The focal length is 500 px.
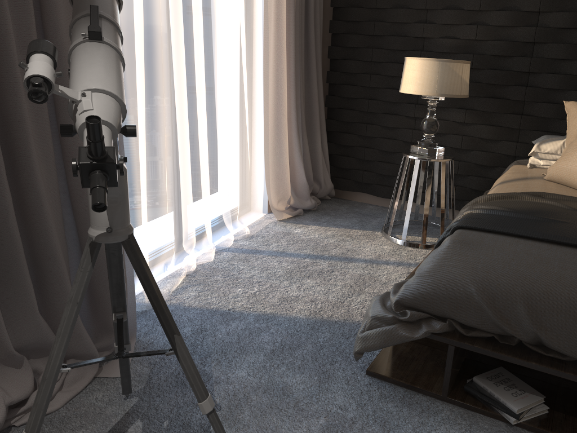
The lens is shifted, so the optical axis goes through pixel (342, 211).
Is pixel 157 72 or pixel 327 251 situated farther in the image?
pixel 327 251

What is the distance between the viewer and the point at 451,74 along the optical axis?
10.2 ft

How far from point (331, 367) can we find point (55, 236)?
3.67ft

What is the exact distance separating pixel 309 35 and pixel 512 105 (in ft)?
5.32

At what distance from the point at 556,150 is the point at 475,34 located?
1.08 m

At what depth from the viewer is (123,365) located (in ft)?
5.28

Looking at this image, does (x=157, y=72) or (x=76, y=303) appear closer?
(x=76, y=303)

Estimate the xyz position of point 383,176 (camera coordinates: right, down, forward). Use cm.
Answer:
(34, -29, 419)

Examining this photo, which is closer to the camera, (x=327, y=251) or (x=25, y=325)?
(x=25, y=325)

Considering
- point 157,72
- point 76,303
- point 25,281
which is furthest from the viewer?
point 157,72

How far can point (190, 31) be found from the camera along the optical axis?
97.4 inches

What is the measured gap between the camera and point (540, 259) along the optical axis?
1.76 m

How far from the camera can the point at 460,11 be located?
359 centimetres

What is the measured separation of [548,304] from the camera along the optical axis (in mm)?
1650

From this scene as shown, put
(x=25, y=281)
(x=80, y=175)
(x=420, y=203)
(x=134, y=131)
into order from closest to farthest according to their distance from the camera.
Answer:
(x=80, y=175) → (x=134, y=131) → (x=25, y=281) → (x=420, y=203)

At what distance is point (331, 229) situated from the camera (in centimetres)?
364

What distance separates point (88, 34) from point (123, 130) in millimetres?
211

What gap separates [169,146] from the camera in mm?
2490

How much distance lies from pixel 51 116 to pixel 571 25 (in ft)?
10.2

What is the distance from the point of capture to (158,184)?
2434 mm

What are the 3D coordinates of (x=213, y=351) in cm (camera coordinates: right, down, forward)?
(-54, 58, 206)

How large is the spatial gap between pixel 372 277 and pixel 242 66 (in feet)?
4.93

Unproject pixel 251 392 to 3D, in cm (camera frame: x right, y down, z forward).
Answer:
(-34, 66, 182)
